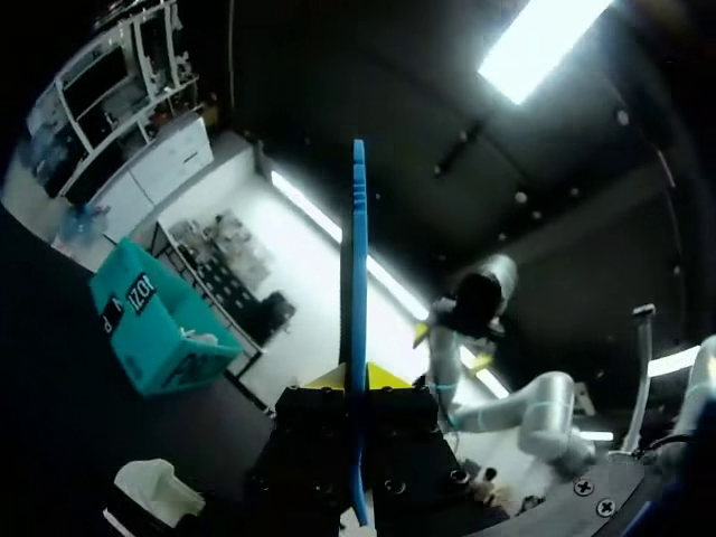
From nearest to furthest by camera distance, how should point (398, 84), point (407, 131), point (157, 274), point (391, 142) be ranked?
1. point (157, 274)
2. point (398, 84)
3. point (407, 131)
4. point (391, 142)

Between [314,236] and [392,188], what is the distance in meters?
1.324

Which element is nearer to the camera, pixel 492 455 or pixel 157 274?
pixel 157 274

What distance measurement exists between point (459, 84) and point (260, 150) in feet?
9.887

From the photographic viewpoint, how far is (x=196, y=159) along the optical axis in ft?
7.577

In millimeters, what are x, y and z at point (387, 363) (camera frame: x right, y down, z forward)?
(403, 1245, 3150)

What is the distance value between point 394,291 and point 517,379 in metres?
2.856

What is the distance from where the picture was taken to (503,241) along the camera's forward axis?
2.096 m

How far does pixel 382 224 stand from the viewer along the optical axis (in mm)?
3473

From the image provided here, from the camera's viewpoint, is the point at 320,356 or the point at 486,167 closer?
the point at 486,167

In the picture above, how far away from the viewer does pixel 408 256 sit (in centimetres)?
343.5

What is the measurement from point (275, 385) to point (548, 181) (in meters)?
3.746

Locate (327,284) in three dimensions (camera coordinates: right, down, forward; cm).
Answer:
(-43.9, 14.2, 325.3)

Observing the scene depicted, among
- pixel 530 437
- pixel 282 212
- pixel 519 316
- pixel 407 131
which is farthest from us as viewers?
pixel 282 212

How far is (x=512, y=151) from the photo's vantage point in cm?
154.8

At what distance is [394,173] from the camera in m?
2.734

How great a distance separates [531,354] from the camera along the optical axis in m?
3.028

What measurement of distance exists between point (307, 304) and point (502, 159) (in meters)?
2.848

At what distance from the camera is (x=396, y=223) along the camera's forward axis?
3.360 metres

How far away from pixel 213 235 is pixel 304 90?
2.446 m

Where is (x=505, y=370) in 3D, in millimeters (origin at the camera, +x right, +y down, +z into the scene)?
(2497, 1648, 3239)

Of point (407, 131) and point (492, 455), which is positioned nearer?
point (407, 131)

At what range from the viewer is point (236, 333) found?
2683mm
